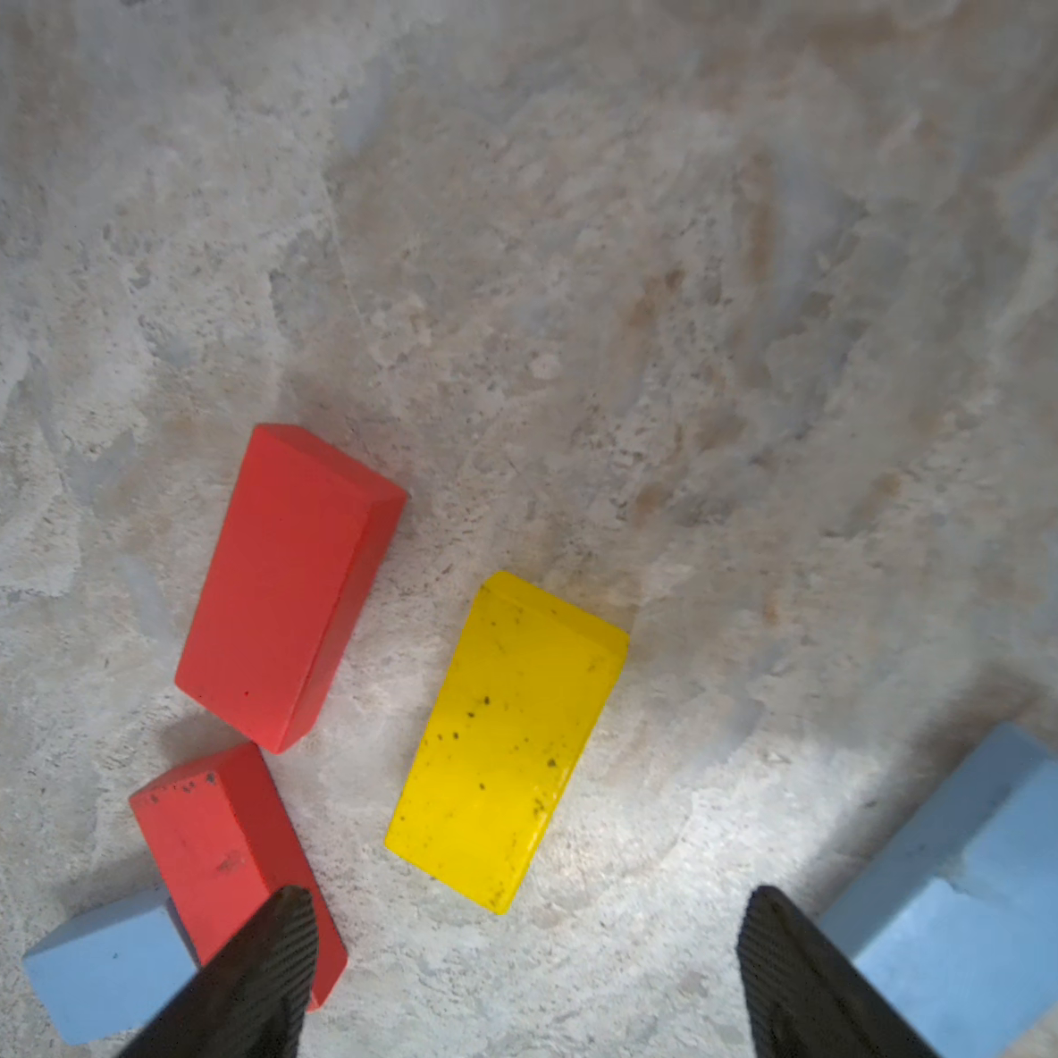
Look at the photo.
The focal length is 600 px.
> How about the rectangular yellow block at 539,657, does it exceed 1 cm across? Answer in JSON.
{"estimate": true}
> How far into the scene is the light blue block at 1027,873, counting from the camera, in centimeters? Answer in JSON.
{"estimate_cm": 10.1}
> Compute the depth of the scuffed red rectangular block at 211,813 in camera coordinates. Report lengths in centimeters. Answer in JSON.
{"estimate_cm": 14.4}
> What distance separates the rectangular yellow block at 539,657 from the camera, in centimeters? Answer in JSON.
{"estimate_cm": 11.5}
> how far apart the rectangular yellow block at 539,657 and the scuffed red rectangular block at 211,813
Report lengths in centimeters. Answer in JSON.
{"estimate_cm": 9.2}
